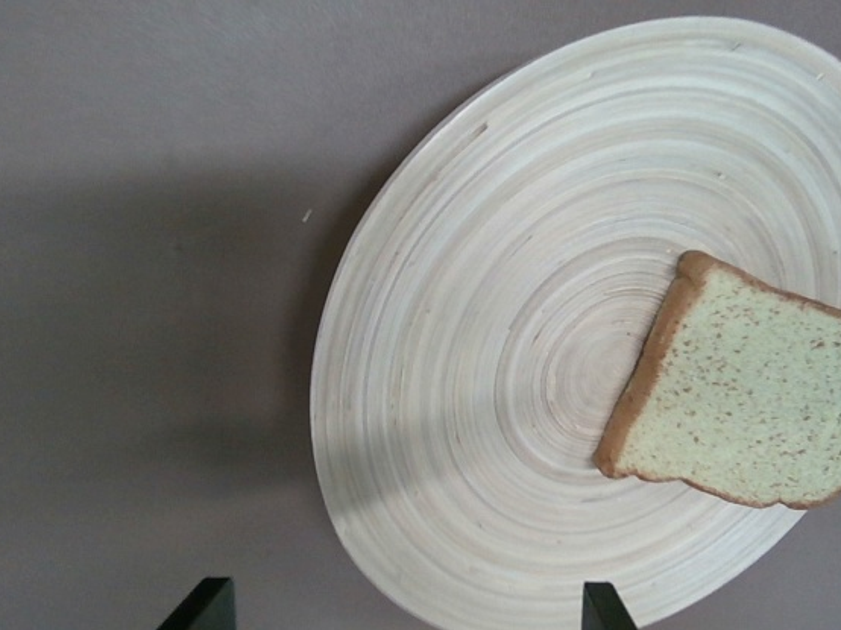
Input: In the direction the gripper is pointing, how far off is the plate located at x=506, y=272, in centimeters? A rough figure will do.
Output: 9 centimeters
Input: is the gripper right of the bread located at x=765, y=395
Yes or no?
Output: no
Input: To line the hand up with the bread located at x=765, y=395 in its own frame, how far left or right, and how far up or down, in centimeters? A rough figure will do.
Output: right by 16 centimeters; up by 4 centimeters
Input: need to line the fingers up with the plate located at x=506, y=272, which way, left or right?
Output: right
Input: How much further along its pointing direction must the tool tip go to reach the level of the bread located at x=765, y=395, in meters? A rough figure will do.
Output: 0.12 meters
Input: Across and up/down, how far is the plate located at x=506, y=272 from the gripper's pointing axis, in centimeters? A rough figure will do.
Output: right by 3 centimeters; up by 10 centimeters
